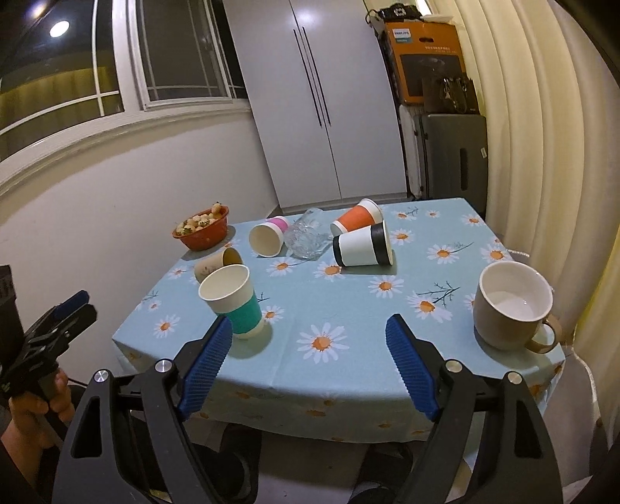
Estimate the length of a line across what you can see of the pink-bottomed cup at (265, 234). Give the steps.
Physical span ≈ 7.5 cm
Edge pixels: (250, 230), (284, 240)
Span in the image = √((284 - 250)² + (240 - 230)²) = 35 px
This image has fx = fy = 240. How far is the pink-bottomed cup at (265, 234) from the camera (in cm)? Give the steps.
Depth = focal length × physical span / span in the image = 240 × 7.5 / 35 = 51.4 cm
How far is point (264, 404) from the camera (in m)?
0.285
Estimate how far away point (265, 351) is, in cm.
29.8
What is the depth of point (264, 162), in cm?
175.4
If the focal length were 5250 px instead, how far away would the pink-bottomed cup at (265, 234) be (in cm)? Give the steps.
Depth = focal length × physical span / span in the image = 5250 × 7.5 / 35 = 1125.0 cm
